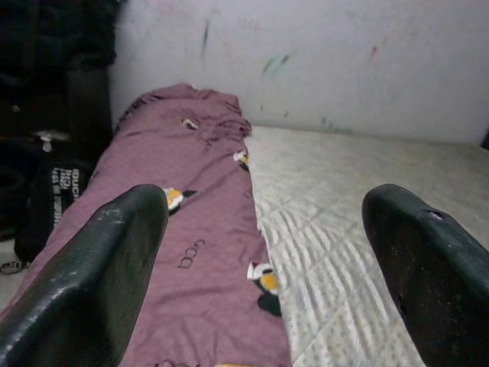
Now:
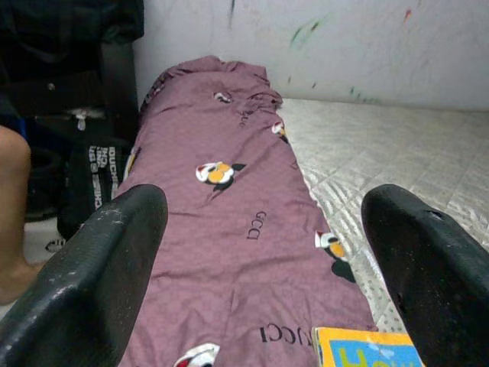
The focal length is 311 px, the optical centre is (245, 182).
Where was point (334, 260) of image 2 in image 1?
[262, 293]
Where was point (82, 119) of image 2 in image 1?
[47, 141]
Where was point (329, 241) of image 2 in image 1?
[263, 272]
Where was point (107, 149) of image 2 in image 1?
[71, 171]
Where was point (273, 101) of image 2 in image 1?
[241, 129]
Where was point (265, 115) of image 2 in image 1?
[230, 142]
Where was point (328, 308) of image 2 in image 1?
[239, 344]
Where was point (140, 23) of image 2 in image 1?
[109, 51]
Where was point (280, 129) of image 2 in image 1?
[241, 157]
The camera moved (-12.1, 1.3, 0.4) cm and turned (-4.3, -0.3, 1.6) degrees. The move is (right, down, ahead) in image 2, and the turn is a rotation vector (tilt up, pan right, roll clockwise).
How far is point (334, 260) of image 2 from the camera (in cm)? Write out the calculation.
Match in image 1: (262, 293)
Lens distortion: small
With the camera's turn undone = (262, 293) rotated by (4.3, 0.3, -1.6) degrees = (266, 267)
Shift in x = 266 - 334 = -68 px
Pixels from centre = 266 - 245 = 21 px
Depth = (focal length * move right - pixels from centre * move ahead) / shift = (311 * (-12.1) - 21 * 0.4) / (-68) = (-3763.1 - 8.4) / (-68) = -3771.5 / (-68) = 55.5 cm
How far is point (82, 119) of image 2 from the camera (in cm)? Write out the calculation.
Match in image 1: (47, 141)
Lens distortion: small
With the camera's turn undone = (47, 141) rotated by (4.3, 0.3, -1.6) degrees = (45, 123)
Shift in x = 45 - 82 = -37 px
Pixels from centre = 45 - 245 = -200 px
Depth = (focal length * move right - pixels from centre * move ahead) / shift = (311 * (-12.1) - (-200) * 0.4) / (-37) = (-3763.1 - (-80)) / (-37) = -3683.1 / (-37) = 99.5 cm
